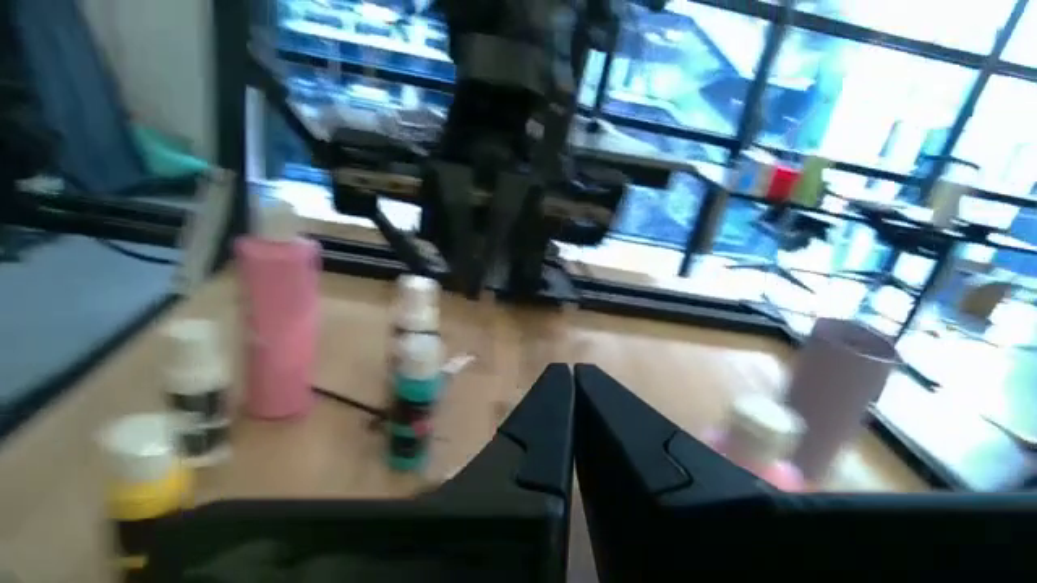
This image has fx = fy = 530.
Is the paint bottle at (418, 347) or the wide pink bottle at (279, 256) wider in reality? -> wide pink bottle
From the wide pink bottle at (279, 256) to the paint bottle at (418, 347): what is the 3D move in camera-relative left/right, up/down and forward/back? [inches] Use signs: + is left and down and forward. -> -3.7, 2.4, 0.1
